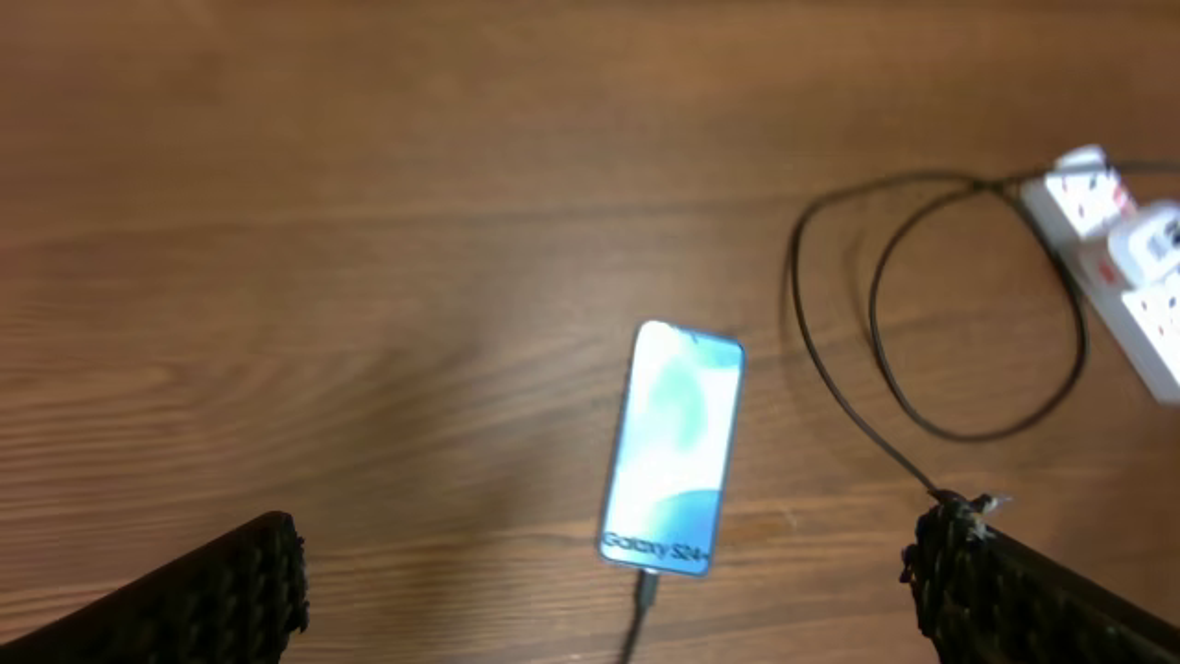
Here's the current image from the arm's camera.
<question>Getting the white power strip to the phone means moving it which way on screen, right or left?</question>
<answer>Left.</answer>
<question>Does the phone span more than 49 mm in width? True or false?</question>
<answer>True.</answer>
<question>With the phone as the fixed target, is the white power strip moved down or up in the image?</question>
<answer>Down.</answer>
